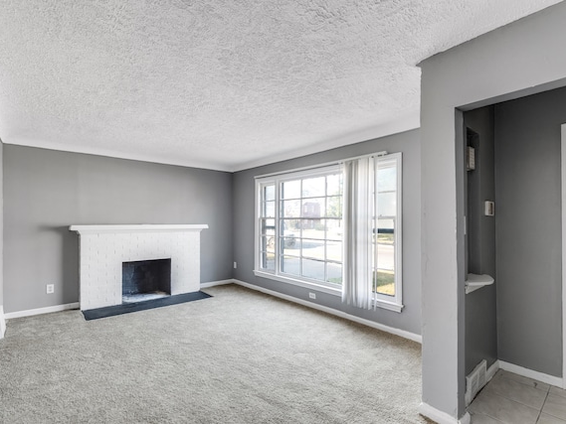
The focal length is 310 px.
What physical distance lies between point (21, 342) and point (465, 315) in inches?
167

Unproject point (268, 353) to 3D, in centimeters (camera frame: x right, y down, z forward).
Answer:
(-15, 140, 309)

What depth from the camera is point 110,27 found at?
174 cm

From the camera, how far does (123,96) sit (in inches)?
108

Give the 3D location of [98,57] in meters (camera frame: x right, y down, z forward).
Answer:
(-1.22, -1.02, 2.07)

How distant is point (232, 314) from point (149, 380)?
5.94 feet

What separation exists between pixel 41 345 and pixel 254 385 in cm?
241

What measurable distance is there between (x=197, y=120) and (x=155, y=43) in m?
1.53

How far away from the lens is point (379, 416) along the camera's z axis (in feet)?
6.96

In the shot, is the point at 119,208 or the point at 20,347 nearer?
the point at 20,347

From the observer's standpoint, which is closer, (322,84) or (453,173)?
(453,173)

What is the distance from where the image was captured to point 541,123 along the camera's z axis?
2.58 metres

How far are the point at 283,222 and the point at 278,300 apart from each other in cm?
129

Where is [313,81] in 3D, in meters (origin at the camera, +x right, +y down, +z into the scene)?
(0.24, -1.03, 2.49)

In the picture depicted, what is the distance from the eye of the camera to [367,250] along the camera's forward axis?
3.79 meters

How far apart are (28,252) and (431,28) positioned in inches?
206

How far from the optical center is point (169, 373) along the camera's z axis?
266cm

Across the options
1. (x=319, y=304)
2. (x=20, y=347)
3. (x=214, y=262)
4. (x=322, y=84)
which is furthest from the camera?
(x=214, y=262)

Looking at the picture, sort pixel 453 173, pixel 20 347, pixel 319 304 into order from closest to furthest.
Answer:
1. pixel 453 173
2. pixel 20 347
3. pixel 319 304

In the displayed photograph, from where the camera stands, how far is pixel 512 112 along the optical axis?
8.97 ft

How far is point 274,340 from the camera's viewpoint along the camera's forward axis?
11.2ft

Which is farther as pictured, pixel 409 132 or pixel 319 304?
pixel 319 304

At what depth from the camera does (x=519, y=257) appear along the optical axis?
2.69 meters
